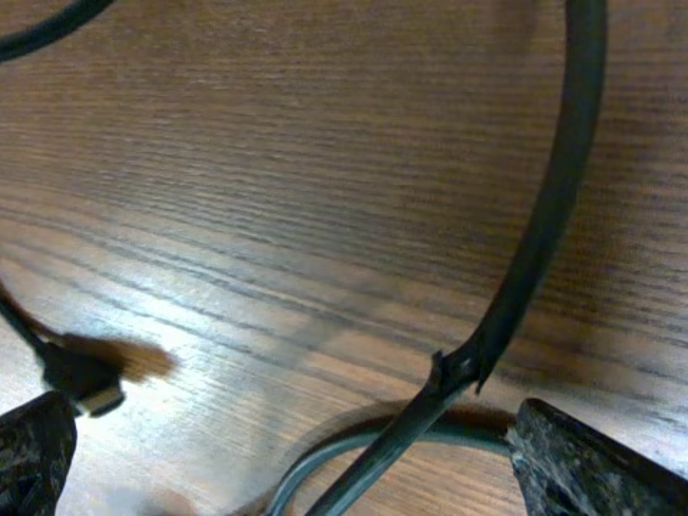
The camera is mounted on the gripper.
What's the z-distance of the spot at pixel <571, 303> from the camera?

Close to 4.0 inches.

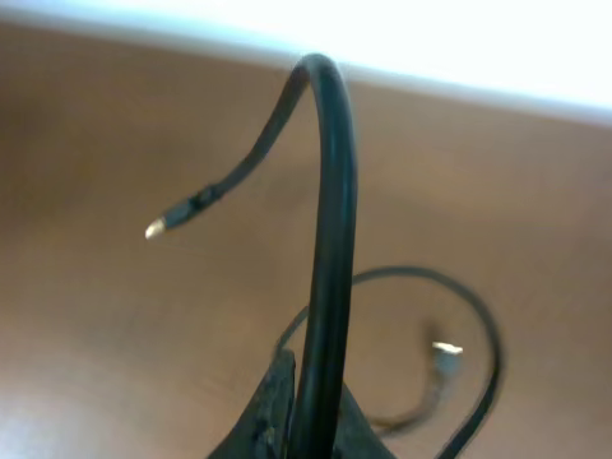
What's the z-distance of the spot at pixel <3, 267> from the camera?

Close to 20.1 inches.

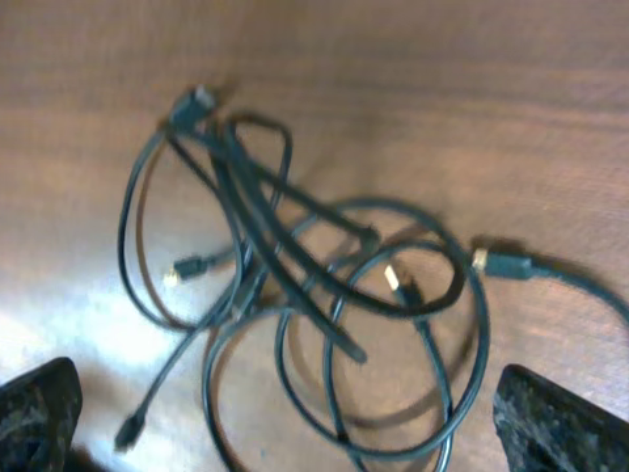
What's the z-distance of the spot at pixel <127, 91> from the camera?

Close to 14.0 inches.

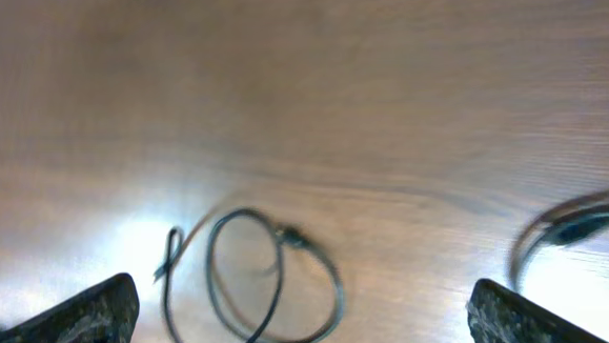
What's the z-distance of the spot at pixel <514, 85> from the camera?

Close to 10.0 inches.

